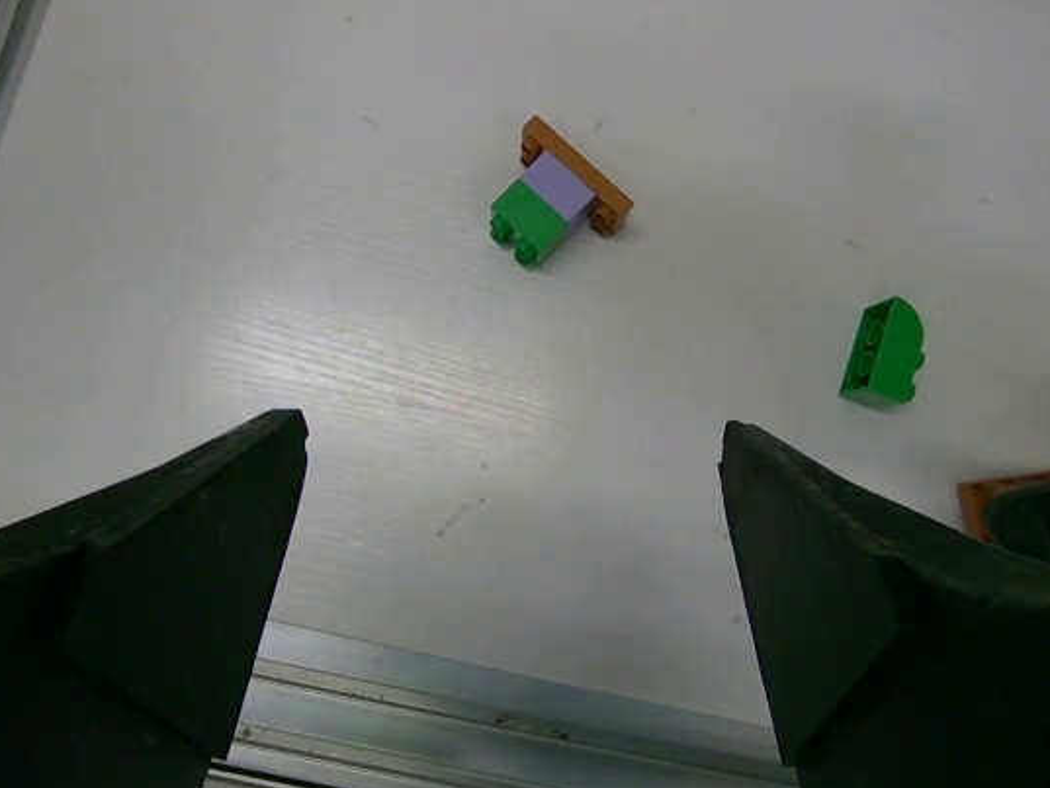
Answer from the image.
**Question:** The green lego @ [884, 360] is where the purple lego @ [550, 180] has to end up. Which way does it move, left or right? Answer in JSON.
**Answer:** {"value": "right"}

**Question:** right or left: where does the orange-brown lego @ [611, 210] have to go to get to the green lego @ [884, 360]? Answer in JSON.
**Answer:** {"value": "right"}

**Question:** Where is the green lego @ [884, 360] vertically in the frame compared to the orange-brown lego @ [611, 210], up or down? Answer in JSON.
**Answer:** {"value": "down"}

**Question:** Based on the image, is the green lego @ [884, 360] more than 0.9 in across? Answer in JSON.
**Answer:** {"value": true}

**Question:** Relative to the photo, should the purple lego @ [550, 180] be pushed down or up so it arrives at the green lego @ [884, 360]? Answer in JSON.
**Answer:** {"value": "down"}

